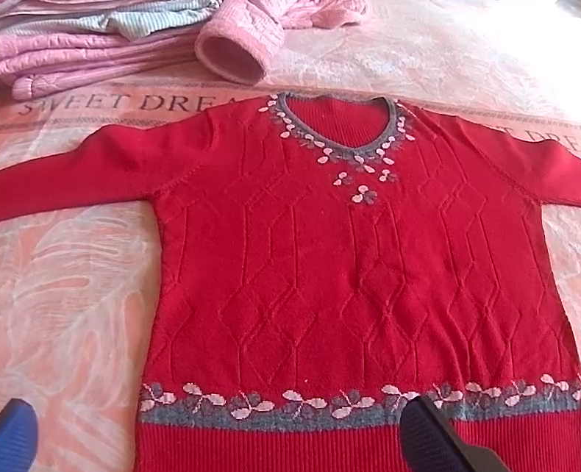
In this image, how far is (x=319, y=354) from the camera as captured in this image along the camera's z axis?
1.166 ft

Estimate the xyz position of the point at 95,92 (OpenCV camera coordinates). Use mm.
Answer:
(-299, -233, 640)

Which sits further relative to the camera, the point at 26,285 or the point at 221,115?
the point at 221,115

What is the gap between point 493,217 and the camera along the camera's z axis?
0.482 meters

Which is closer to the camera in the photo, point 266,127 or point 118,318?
point 118,318

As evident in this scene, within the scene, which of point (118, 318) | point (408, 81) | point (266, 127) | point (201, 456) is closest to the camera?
point (201, 456)

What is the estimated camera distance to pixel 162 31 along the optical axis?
65.9 cm

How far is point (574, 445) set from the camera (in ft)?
0.984

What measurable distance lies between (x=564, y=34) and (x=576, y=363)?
1.193 metres

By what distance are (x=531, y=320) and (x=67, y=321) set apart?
43.0 cm

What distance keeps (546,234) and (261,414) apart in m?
0.390

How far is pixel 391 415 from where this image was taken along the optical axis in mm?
321

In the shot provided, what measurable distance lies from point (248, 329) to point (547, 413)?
273 mm

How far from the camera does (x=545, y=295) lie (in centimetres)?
40.7

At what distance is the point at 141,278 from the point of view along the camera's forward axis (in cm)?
39.9

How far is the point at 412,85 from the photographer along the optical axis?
707 millimetres

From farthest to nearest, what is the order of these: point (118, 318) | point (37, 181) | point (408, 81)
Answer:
1. point (408, 81)
2. point (37, 181)
3. point (118, 318)

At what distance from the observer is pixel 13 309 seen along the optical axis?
35.9cm

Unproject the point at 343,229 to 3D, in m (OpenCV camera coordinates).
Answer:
(0.053, -0.007, 0.450)

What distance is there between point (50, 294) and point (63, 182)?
16.4 centimetres

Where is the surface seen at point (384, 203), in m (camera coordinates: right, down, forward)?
(0.101, -0.036, 0.479)

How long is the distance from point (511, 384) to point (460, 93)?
0.528 m

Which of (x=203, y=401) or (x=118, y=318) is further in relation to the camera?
(x=118, y=318)
